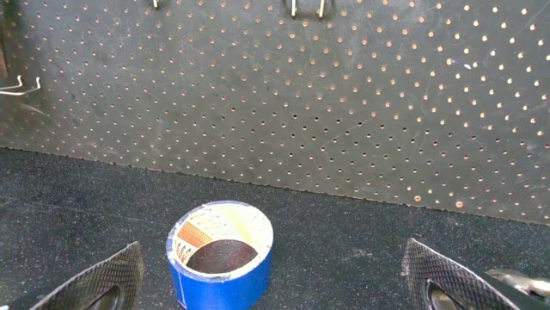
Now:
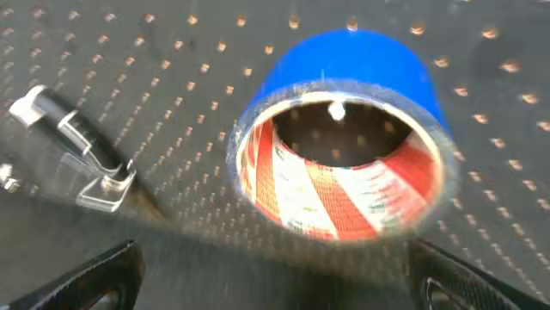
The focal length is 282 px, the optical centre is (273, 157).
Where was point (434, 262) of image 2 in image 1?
on the gripper
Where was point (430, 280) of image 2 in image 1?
on the gripper
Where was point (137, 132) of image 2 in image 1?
[54, 41]
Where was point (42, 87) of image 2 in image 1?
out of view
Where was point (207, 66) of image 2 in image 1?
out of view
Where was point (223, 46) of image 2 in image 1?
out of view
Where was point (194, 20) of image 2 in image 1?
out of view
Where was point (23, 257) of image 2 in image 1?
out of view
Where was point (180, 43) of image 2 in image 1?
out of view
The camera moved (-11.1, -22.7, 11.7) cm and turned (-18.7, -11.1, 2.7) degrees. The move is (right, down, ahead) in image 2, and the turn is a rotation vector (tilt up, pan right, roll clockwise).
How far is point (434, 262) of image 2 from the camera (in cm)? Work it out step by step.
Same point in image 1: it moves with the camera, so can't triangulate
Estimated depth ≈ 8.2 cm
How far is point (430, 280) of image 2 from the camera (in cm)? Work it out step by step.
Same point in image 1: it moves with the camera, so can't triangulate
Estimated depth ≈ 8.2 cm
